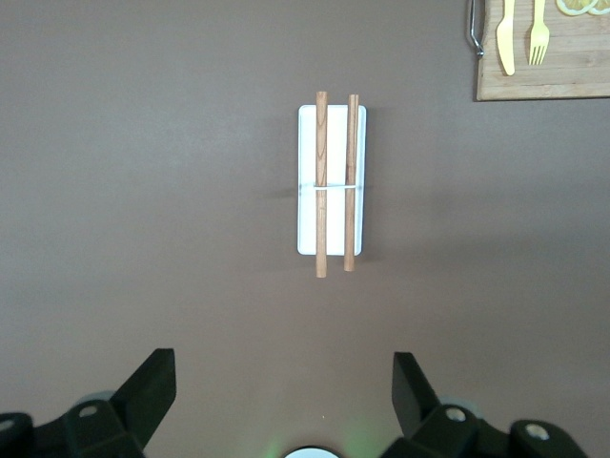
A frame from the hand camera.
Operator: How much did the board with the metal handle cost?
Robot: Can't tell from the photo
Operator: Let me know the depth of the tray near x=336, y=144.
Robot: 54.4 cm.
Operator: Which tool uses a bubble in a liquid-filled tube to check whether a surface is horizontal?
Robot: A spirit level
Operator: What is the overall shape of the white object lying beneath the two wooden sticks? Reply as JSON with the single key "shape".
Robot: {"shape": "rectangle"}
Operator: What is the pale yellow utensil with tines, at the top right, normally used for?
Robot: Picking up food to eat
